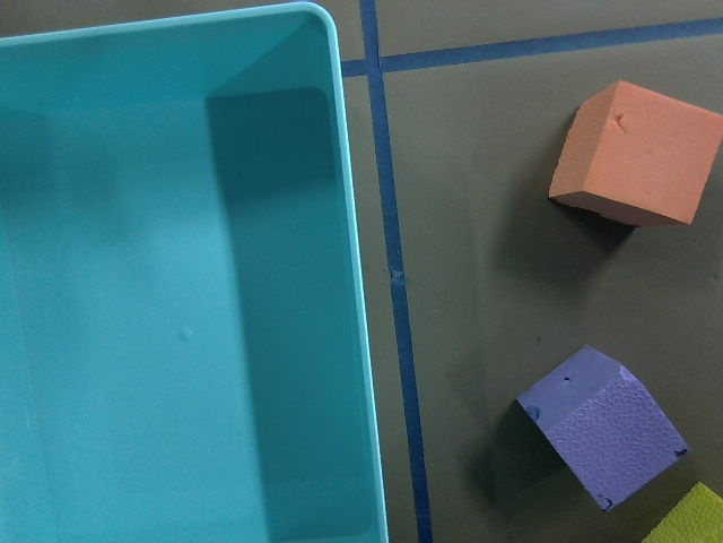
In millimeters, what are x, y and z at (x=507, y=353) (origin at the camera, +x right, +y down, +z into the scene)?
(98, 53, 353)

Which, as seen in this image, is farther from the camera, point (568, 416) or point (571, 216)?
point (571, 216)

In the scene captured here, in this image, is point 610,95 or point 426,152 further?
point 426,152

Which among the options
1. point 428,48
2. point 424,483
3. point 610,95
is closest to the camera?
point 610,95

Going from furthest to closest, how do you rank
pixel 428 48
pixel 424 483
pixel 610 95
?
pixel 424 483
pixel 428 48
pixel 610 95

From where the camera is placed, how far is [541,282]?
0.348m

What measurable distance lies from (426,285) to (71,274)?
0.236 meters

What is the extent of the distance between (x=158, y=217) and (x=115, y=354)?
97 mm

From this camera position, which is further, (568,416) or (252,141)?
(252,141)

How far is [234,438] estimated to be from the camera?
359 millimetres

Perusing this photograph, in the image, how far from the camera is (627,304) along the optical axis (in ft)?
1.143

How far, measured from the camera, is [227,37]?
253mm

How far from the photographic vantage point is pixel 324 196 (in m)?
0.343

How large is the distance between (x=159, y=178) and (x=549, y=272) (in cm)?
26.3

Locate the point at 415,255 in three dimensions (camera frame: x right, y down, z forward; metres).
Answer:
(0.035, -0.013, 0.347)

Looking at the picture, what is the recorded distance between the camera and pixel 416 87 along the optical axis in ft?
1.105

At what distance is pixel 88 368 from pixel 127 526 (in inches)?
4.53

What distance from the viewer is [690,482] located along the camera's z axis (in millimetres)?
360

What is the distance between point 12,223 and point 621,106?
380 millimetres

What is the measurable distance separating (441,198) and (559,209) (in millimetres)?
78

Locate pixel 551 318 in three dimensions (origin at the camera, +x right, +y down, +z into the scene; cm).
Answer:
(12.6, 2.9, 35.0)

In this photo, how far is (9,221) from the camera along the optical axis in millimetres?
346

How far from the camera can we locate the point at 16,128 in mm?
341
